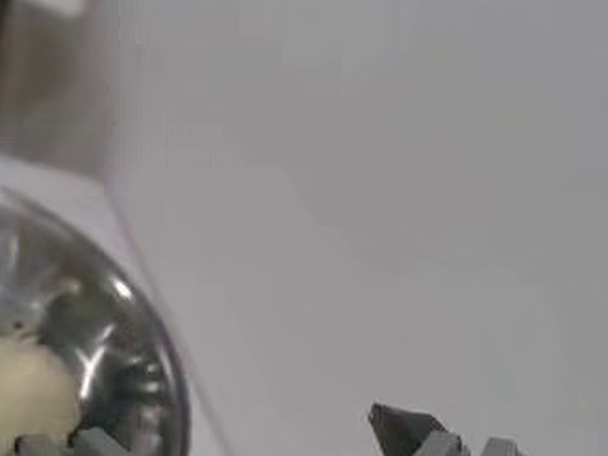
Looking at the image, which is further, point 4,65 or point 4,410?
point 4,65

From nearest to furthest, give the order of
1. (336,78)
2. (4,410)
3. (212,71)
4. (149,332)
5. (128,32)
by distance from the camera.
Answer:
(4,410) → (149,332) → (336,78) → (212,71) → (128,32)

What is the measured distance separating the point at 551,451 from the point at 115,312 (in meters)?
0.297

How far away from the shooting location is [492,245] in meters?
0.470

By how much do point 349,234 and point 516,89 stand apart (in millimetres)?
181

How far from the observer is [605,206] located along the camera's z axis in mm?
422

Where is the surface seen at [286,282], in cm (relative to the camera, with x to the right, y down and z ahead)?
(-1.9, 5.6, 62.2)

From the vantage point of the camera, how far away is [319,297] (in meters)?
0.586

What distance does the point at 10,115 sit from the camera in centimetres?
136.0

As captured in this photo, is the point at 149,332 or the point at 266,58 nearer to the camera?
the point at 149,332

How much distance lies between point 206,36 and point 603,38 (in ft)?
1.655

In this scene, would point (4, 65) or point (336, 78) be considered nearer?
point (336, 78)

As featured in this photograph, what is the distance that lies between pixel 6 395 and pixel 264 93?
0.473 m

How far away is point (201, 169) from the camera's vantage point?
771mm

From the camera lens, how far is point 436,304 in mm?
493

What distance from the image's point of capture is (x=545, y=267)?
44.0 centimetres

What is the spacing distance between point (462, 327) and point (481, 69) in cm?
20.1

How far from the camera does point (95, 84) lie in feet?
3.436

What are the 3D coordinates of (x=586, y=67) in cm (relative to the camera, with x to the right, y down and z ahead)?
(18.9, -10.7, 45.1)

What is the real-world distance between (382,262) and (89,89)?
733 mm

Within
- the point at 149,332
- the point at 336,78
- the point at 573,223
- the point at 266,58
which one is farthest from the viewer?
the point at 266,58

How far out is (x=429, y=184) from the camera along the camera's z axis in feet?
1.711

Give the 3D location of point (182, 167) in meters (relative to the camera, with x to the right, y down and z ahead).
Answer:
(-0.160, -0.078, 0.800)
